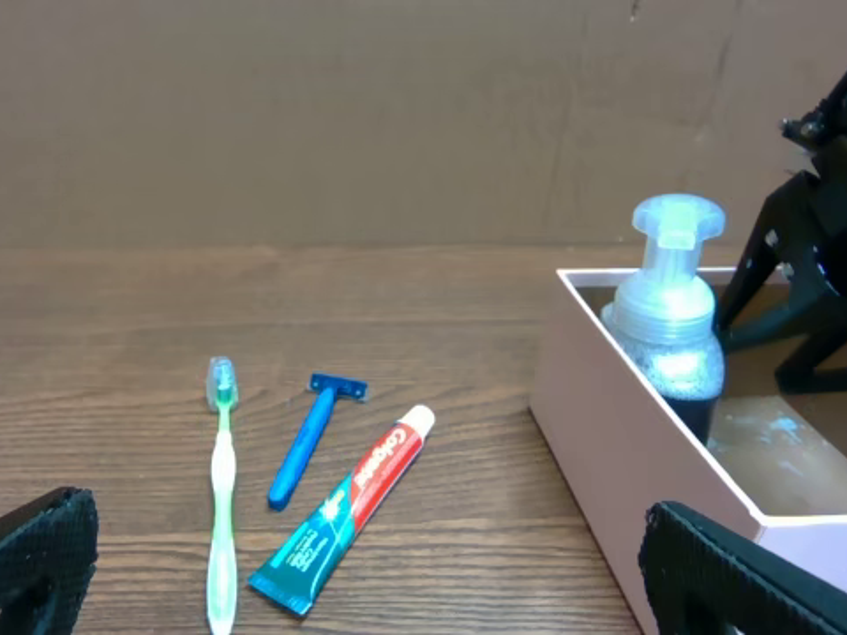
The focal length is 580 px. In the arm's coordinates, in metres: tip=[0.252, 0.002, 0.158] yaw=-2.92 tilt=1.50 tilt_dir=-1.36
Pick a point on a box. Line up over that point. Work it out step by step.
Box: pixel (807, 475)
Where the gripper would land: below the picture
Offset right in the picture: about 0.268 m
Offset up in the picture: about 0.179 m
Picture right, in the arm's axes = (cos(yaw), sin(yaw)) = (cos(-2.92), sin(-2.92)) = (-0.976, -0.220)
Picture up, in the arm's axes = (-sin(yaw), cos(yaw)) = (0.220, -0.976)
Move = offset right * picture right + offset up * picture up = 0.268 * (-0.976, -0.220) + 0.179 * (0.220, -0.976) = (-0.222, -0.234) m
Goal = tip + move = (0.252, 0.002) + (-0.222, -0.234) = (0.030, -0.232) m
Length of the move = sqrt((-0.222)^2 + (-0.234)^2) = 0.323 m
Already lined up (within 0.02 m)? 0.323 >= 0.02, so no
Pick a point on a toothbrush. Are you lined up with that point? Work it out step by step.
Toothbrush: pixel (221, 388)
Where the gripper would land: below the picture
Offset right in the picture: about -0.088 m
Offset up in the picture: about 0.233 m
Picture right, in the arm's axes = (cos(yaw), sin(yaw)) = (cos(-2.92), sin(-2.92)) = (-0.976, -0.220)
Picture up, in the arm's axes = (-sin(yaw), cos(yaw)) = (0.220, -0.976)
Move = offset right * picture right + offset up * picture up = -0.088 * (-0.976, -0.220) + 0.233 * (0.220, -0.976) = (0.137, -0.208) m
Goal = tip + move = (0.252, 0.002) + (0.137, -0.208) = (0.389, -0.206) m
Length of the move = sqrt(0.137^2 + (-0.208)^2) = 0.249 m
Lined up (within 0.02 m)? 0.249 >= 0.02, so no
